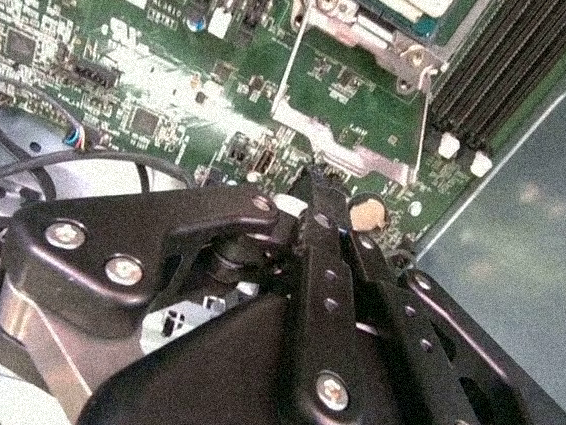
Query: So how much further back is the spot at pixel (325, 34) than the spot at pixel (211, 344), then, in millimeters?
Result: Roughly 109 mm
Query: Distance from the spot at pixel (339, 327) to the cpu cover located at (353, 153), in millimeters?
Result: Roughly 142 mm
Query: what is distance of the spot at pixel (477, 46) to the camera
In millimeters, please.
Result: Roughly 178 mm
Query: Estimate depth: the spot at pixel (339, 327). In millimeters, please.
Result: Roughly 77 mm
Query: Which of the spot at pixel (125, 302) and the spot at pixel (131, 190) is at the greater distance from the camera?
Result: The spot at pixel (131, 190)
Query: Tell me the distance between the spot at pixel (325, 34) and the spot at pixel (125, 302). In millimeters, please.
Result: Roughly 150 mm
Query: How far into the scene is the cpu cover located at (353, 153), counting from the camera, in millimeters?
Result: Roughly 206 mm
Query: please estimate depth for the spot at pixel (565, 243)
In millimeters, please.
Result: Roughly 154 mm
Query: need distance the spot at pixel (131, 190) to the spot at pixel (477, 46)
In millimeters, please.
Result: Roughly 189 mm
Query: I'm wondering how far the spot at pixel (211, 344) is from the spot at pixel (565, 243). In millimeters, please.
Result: Roughly 149 mm
